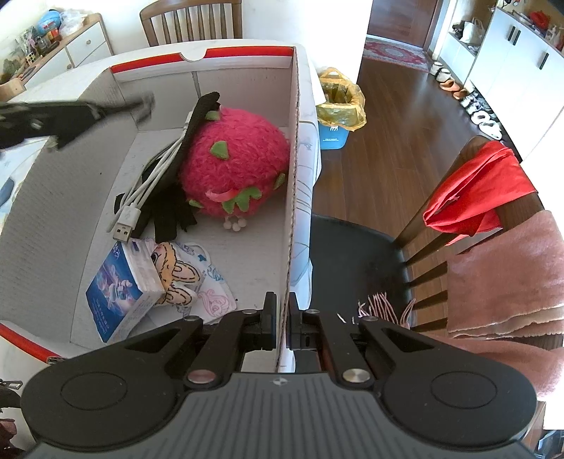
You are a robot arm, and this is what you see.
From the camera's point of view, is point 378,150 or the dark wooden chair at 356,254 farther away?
point 378,150
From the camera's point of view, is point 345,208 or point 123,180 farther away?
point 345,208
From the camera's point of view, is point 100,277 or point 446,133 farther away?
point 446,133
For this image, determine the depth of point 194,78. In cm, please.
22.7
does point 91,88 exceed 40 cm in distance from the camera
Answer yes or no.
no
